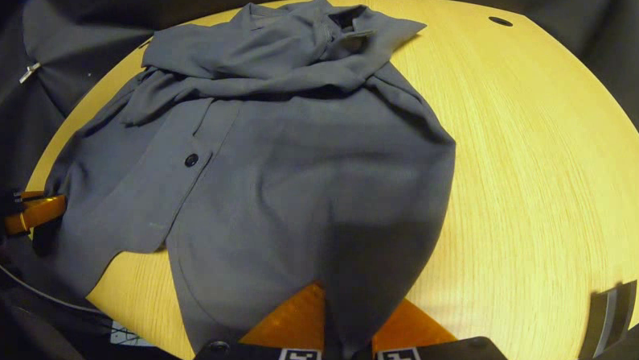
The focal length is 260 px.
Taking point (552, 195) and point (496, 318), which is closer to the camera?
point (496, 318)

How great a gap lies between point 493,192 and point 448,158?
0.151 ft

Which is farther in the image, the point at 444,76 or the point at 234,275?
the point at 444,76

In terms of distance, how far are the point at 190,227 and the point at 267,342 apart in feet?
0.409

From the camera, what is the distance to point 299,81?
229 mm

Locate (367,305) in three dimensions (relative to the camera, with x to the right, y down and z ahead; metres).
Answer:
(0.025, 0.078, 0.124)

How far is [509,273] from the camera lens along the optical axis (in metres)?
0.124

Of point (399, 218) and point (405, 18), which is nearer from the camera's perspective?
point (399, 218)

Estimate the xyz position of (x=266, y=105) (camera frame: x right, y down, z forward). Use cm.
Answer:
(-5.4, -8.3, 24.5)

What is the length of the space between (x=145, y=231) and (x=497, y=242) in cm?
27.3

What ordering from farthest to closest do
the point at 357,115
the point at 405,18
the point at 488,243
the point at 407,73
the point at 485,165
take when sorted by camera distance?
the point at 405,18, the point at 407,73, the point at 357,115, the point at 485,165, the point at 488,243

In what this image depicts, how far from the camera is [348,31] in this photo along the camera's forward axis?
0.803ft

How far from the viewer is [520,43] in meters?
0.279

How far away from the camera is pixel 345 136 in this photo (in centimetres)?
20.6

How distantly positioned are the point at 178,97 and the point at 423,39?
1.142ft

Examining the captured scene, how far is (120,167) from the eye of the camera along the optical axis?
0.239 metres

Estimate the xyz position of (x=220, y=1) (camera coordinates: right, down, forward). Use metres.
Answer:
(-0.282, -0.536, 0.495)

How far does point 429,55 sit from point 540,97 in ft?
0.506

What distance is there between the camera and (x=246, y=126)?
23.3 centimetres

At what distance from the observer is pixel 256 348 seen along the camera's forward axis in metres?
0.073

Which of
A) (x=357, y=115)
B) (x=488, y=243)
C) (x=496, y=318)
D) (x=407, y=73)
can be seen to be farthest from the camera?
(x=407, y=73)

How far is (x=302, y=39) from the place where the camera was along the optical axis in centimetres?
23.1

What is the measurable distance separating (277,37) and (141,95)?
20.8 centimetres
